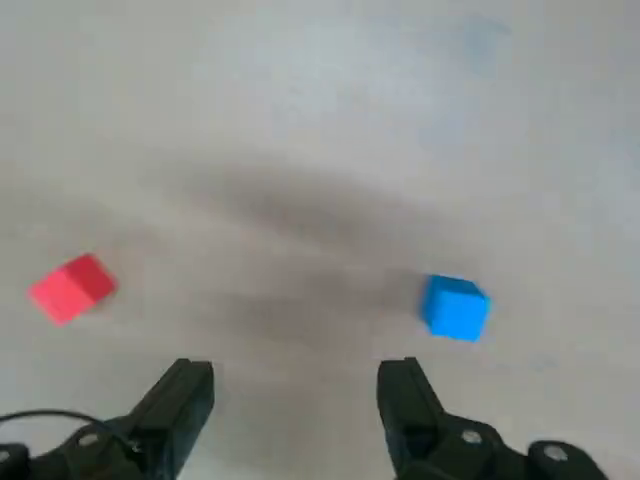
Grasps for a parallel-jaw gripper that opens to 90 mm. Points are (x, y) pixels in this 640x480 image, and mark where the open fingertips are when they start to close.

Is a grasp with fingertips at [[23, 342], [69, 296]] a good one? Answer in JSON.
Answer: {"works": false, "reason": "finger_hits_object"}

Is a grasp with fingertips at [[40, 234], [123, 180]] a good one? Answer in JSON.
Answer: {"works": false, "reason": "misses"}

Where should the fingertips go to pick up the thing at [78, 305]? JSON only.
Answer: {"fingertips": [[49, 247], [124, 310]]}

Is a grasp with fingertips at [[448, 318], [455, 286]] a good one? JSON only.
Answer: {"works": false, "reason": "too_narrow"}

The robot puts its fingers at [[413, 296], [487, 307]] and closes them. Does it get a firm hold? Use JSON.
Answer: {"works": true}

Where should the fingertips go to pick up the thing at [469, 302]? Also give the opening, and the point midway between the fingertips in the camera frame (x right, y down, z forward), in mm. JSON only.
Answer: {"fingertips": [[441, 344], [462, 257]], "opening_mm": 74, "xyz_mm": [100, 45, 300]}

